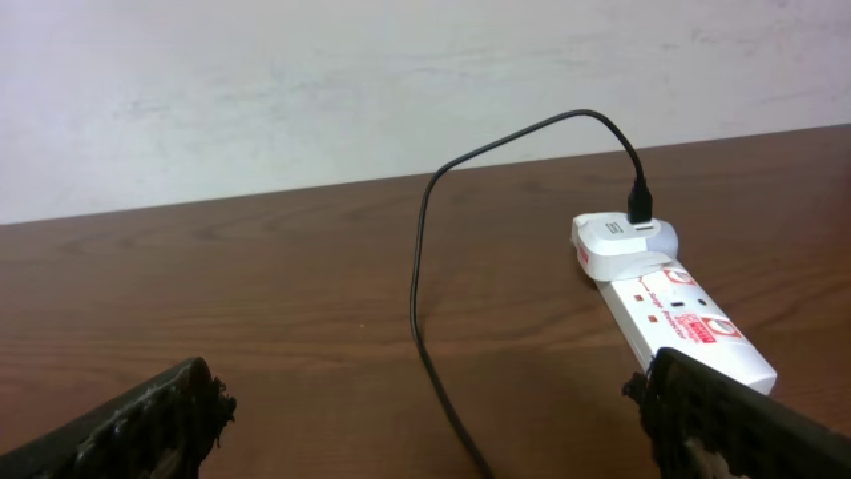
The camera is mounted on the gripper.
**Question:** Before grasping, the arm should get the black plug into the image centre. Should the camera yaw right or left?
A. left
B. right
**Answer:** B

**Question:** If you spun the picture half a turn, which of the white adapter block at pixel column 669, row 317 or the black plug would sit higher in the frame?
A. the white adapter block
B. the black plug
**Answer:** A

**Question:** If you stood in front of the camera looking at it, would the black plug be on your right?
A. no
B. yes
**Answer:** A

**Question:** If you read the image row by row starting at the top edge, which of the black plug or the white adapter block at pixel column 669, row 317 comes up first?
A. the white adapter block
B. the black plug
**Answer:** B

